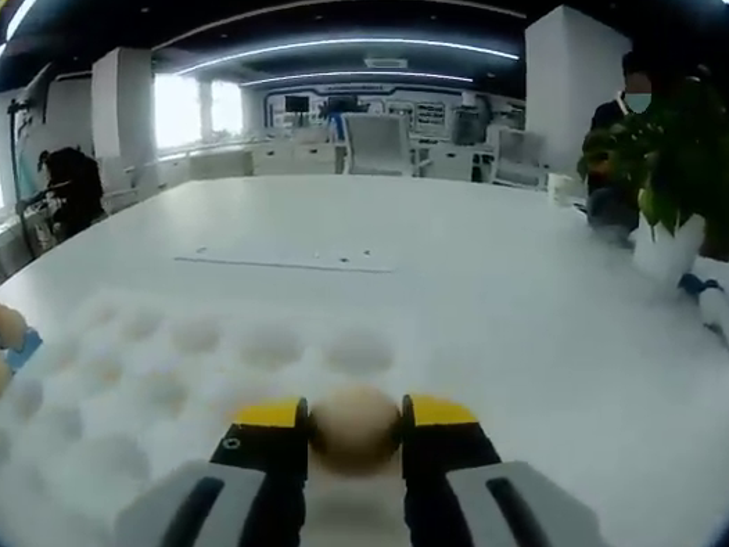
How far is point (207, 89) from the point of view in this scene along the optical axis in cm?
428.7

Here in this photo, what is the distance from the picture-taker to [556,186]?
0.658 metres

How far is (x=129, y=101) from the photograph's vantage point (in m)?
2.490

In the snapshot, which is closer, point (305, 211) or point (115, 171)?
point (305, 211)

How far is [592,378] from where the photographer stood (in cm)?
16.1

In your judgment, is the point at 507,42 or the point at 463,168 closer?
the point at 463,168

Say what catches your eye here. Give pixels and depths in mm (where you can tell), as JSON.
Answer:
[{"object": "brown egg", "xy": [355, 427], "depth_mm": 95}, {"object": "blue egg tray", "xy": [25, 353]}, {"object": "white tray", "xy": [115, 375], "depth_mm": 122}, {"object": "flat sheet", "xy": [283, 258], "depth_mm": 334}, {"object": "potted plant", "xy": [683, 175]}]

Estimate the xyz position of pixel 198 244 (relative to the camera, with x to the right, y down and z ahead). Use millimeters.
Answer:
(-240, -40, 374)

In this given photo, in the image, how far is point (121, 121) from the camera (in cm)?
246.2

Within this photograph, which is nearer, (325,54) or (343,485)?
(343,485)

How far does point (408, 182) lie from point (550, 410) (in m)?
0.705

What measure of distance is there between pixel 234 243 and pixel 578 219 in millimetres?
699

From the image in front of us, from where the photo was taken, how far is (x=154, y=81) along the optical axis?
10.261 ft

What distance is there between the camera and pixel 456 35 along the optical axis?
10.861 feet

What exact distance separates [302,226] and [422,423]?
38.5cm

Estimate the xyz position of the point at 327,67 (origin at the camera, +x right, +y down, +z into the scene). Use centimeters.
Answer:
(-76.1, -444.7, 512.6)

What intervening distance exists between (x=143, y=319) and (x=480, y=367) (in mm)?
249

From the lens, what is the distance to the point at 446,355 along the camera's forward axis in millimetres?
199
